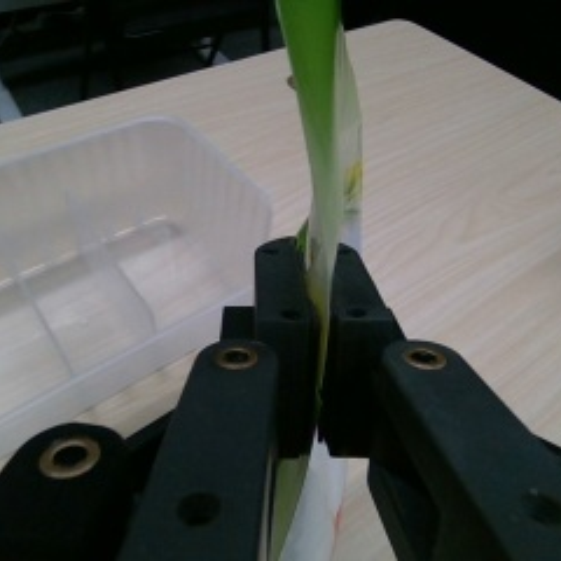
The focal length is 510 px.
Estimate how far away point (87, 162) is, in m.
0.349
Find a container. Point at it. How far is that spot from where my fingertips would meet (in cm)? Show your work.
Where the fingertips would meet: at (309, 314), depth ≈ 11.4 cm
Container: at (24, 284), depth ≈ 37.0 cm
Ahead = object depth - fingertip depth = 37.0 - 11.4 = 25.6 cm
Right of the fingertips ≈ -18.7 cm
Down from the fingertips ≈ -0.5 cm
Straight-line distance = √(ahead² + right² + down²) = √(25.6² + (-18.7)² + (-0.5)²) = 31.7 cm
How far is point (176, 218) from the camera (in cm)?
41.7
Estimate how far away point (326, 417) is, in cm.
8.8
